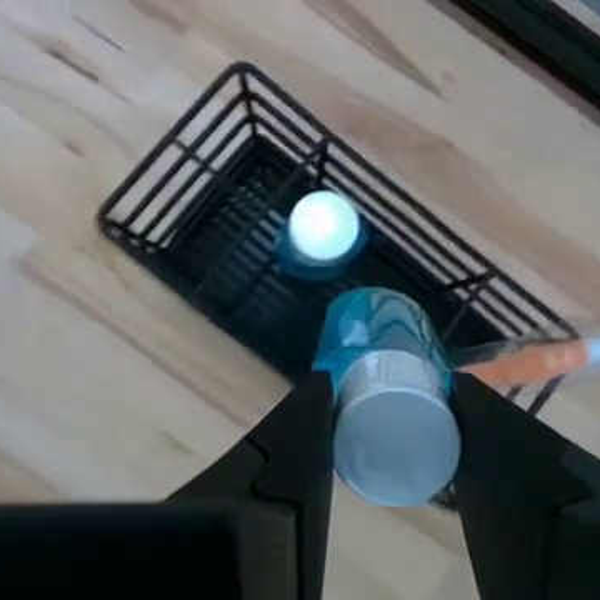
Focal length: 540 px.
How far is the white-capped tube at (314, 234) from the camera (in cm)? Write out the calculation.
Real span ≈ 2.5 cm
Endpoints: (287, 219), (354, 256)
Span in pixels = √((354 - 287)² + (256 - 219)²) = 77 px
Depth = focal length × real span / span in pixels = 540 × 2.5 / 77 = 17.5 cm
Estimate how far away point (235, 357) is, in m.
0.272
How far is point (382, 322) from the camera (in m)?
0.122
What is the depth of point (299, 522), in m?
0.061
